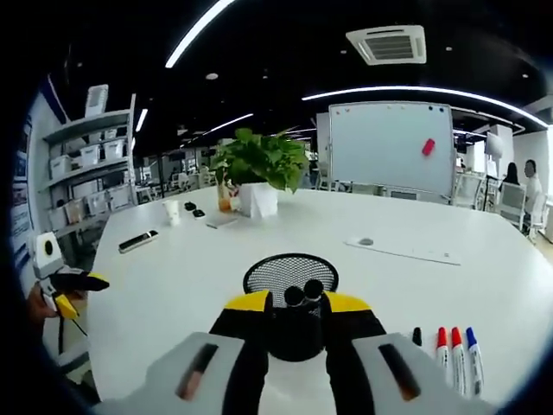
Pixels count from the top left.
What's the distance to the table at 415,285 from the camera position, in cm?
~24.0 centimeters.
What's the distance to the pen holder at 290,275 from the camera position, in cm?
~19.4 centimeters.
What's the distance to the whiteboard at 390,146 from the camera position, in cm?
~99.9 centimeters.
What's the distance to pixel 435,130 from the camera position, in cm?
~76.5 centimeters.
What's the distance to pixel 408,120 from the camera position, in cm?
~87.1 centimeters.
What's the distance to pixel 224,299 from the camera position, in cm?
~25.8 centimeters.
